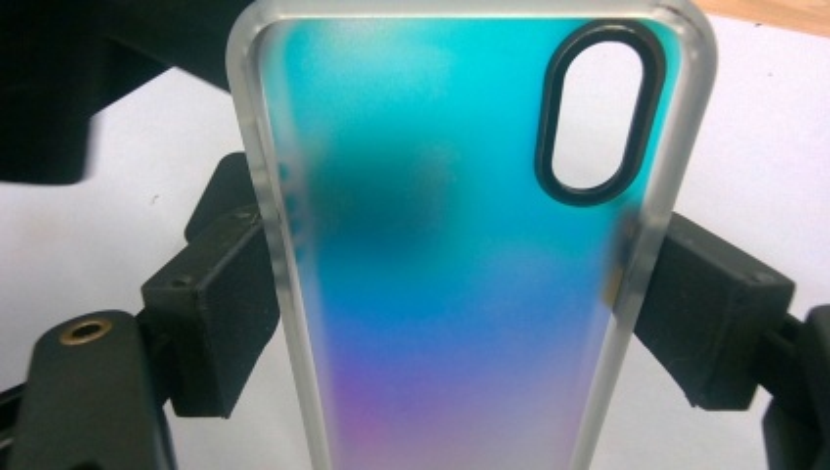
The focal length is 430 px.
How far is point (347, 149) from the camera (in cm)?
7.1
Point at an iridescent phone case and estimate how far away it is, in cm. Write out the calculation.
Location: (462, 269)
Opposite edges: (269, 235), (662, 235)
Size in pixels = 662 − 269 = 393 px
True size ≈ 7.2 cm
Depth = focal length × true size / size in pixels = 430 × 7.2 / 393 = 7.9 cm
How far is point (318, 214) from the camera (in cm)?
7.4
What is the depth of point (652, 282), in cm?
8.3
